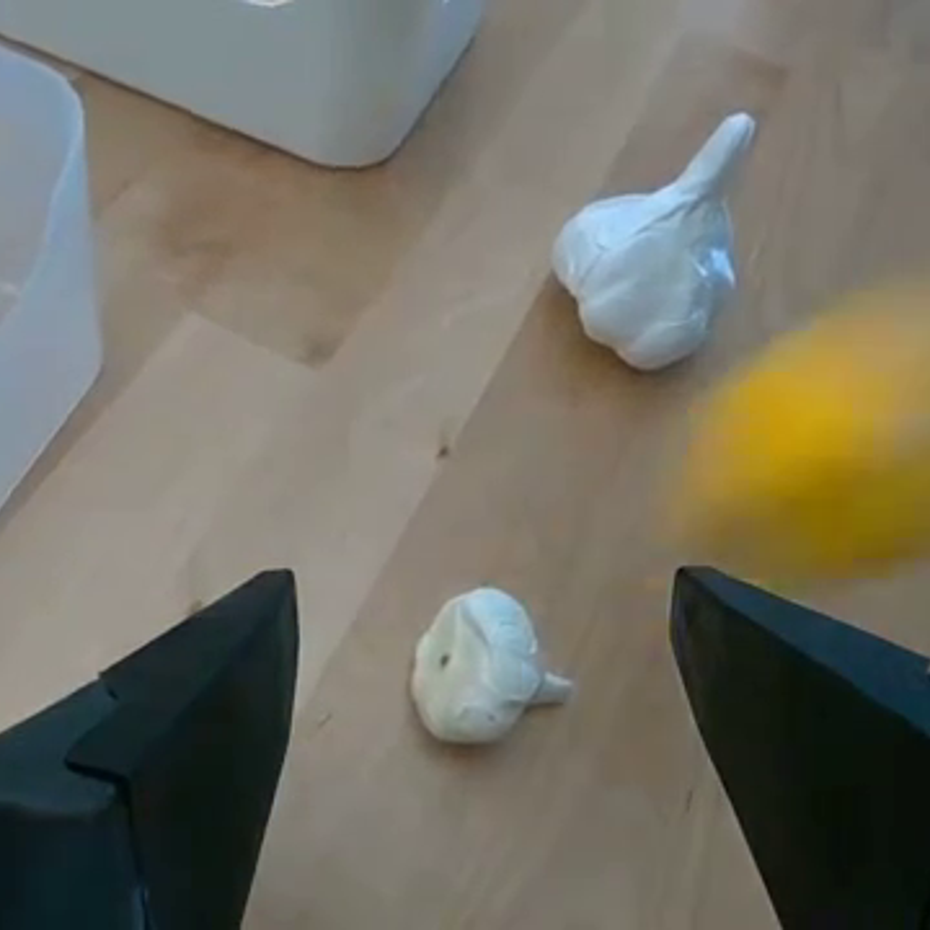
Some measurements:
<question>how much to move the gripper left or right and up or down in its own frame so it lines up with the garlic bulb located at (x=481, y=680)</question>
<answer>Shift 0.7 centimetres to the right and 5.5 centimetres down.</answer>
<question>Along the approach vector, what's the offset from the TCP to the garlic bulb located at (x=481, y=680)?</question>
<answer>6.7 centimetres along the approach axis.</answer>
